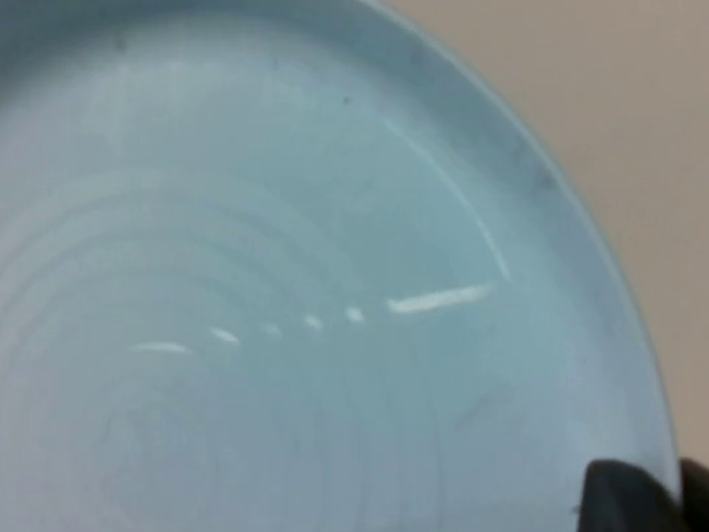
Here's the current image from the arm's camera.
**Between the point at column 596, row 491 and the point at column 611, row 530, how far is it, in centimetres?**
Around 1.0 centimetres.

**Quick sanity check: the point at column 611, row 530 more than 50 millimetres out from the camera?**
yes

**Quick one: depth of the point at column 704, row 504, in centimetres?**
Roughly 10.1 centimetres from the viewpoint.

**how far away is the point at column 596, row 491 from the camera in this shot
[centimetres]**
11.0 centimetres, roughly.

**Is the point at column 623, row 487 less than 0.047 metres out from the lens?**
no

